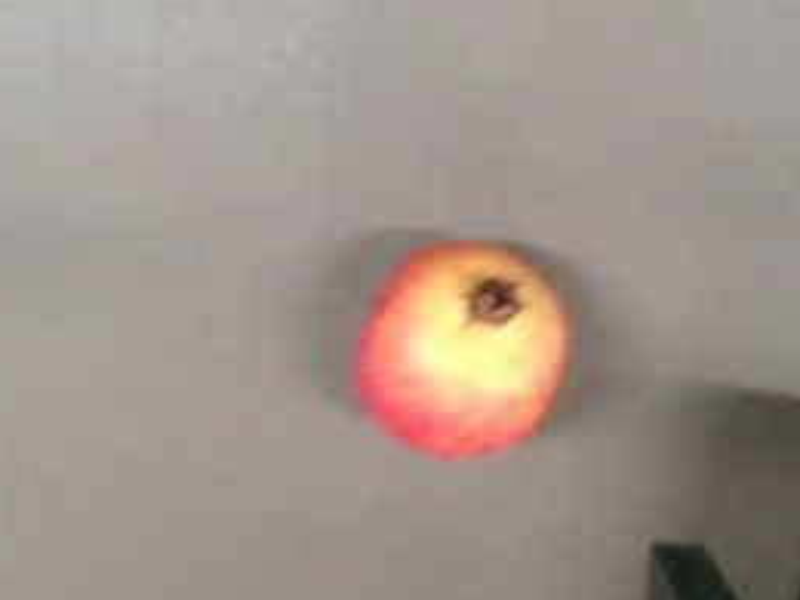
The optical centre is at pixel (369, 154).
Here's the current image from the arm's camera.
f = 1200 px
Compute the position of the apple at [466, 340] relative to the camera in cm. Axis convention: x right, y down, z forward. (3.3, 6.3, 40.6)
